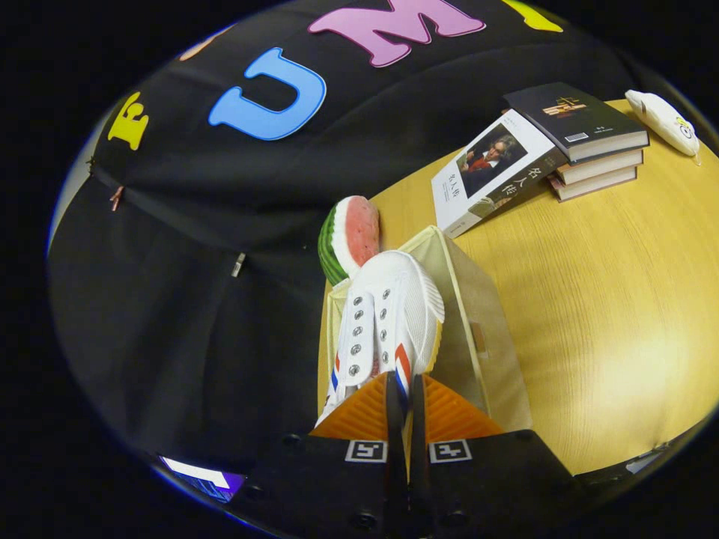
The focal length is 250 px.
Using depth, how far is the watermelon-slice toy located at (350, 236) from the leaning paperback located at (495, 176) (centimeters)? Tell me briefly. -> About 33 centimetres apart.
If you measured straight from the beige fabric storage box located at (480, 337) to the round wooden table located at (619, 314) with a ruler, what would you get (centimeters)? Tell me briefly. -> It's about 22 centimetres.
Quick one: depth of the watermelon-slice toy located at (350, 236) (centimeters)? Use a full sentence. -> The camera is 54 centimetres from the watermelon-slice toy located at (350, 236).
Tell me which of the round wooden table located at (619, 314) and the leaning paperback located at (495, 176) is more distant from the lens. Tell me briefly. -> I think the leaning paperback.
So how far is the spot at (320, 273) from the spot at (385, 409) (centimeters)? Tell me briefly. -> That's roughly 107 centimetres.
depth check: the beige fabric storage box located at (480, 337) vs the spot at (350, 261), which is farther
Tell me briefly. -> It's the spot at (350, 261).
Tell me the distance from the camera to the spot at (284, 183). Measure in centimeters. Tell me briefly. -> 77 centimetres or so.
